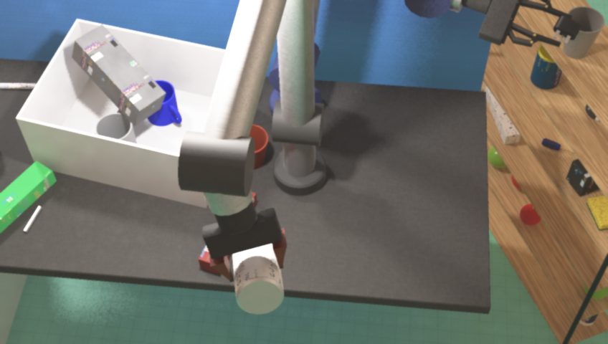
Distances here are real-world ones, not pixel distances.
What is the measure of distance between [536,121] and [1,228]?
1432 mm

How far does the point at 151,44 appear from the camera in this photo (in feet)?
6.679

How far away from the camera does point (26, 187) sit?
6.361 ft

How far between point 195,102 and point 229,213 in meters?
0.833

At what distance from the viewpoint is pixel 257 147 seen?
6.644 feet

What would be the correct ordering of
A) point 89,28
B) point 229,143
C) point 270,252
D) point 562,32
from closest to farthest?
point 229,143 < point 270,252 < point 562,32 < point 89,28

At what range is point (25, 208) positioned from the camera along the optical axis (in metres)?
1.948

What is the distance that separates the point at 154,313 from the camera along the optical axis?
8.993 ft

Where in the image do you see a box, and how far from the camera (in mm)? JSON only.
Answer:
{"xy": [117, 74], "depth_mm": 1909}

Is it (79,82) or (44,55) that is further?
(44,55)

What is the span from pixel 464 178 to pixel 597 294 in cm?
77.3

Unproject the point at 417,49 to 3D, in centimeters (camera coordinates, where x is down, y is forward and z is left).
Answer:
(-29.9, 223.1, -27.8)

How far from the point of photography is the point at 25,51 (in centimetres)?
238.2

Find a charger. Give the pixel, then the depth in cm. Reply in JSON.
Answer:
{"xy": [566, 29], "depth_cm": 170.8}

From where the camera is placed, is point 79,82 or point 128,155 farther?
point 79,82

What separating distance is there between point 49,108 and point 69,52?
0.453ft

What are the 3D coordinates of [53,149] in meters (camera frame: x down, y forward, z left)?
(-0.048, 1.937, 0.533)

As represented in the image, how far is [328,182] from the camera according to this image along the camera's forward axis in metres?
1.985

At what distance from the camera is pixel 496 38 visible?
5.659 feet
